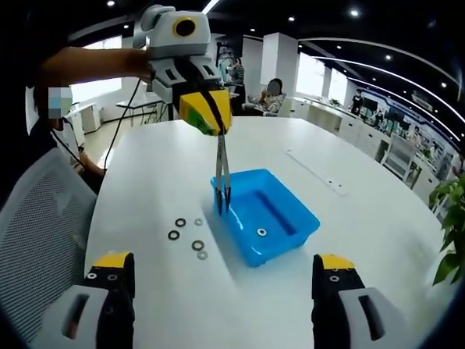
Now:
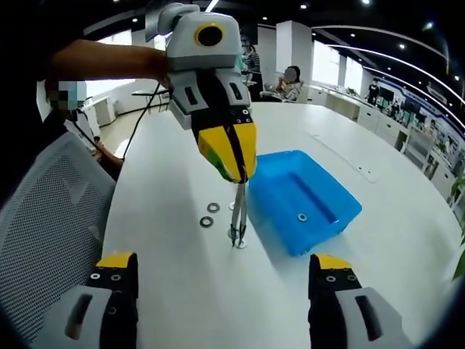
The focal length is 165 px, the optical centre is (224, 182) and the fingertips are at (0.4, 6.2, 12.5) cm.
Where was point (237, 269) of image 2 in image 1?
[199, 280]
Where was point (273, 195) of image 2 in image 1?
[236, 212]
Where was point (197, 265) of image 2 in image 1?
[164, 275]
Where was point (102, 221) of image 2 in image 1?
[85, 230]
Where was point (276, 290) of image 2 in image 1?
[234, 297]
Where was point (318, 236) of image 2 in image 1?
[275, 250]
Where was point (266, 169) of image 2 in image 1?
[233, 187]
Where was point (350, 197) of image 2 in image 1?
[308, 213]
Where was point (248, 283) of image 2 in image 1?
[208, 291]
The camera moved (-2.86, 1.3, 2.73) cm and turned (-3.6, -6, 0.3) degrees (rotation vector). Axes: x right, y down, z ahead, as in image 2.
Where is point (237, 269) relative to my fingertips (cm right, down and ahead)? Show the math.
In image 1: (199, 280)
Lens distortion: too large to triangulate
Depth ~ 17.5 cm
Right of the camera ~ 1.5 cm
Down from the camera ~ 10.3 cm
Offset = (right, down, depth) - fingertips = (1.5, 10.3, 17.5) - (0.4, 6.2, 12.5) = (1.1, 4.1, 5.0) cm
Between the fingers? no
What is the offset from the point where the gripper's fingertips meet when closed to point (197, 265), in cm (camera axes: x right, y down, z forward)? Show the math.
In image 1: (164, 275)
Lens distortion: too large to triangulate
Depth ~ 17.9 cm
Right of the camera ~ -3.3 cm
Down from the camera ~ 10.1 cm
Offset = (right, down, depth) - fingertips = (-3.3, 10.1, 17.9) - (0.4, 6.2, 12.5) = (-3.7, 3.9, 5.4) cm
Between the fingers? no
